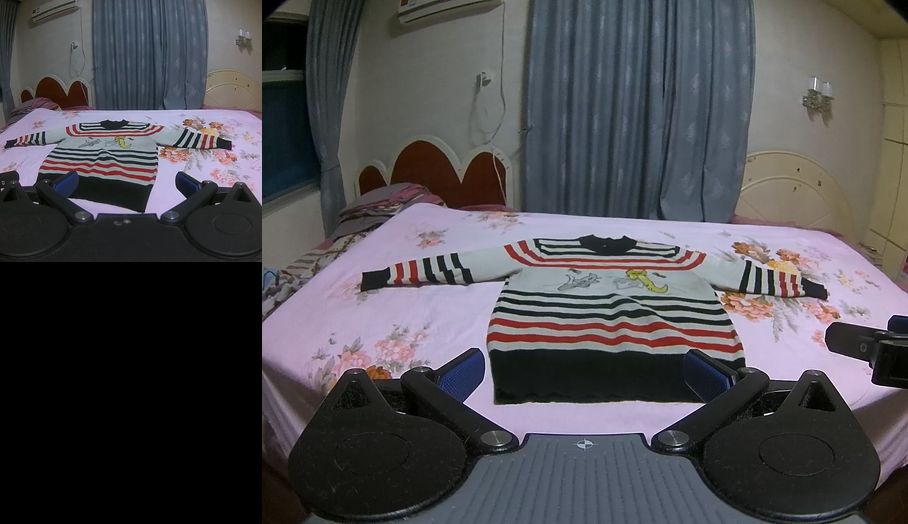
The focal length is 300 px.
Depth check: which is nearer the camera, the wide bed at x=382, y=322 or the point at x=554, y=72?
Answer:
The wide bed at x=382, y=322
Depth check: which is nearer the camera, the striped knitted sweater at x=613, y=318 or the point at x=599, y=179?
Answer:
The striped knitted sweater at x=613, y=318
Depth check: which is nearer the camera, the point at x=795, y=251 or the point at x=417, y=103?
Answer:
The point at x=795, y=251
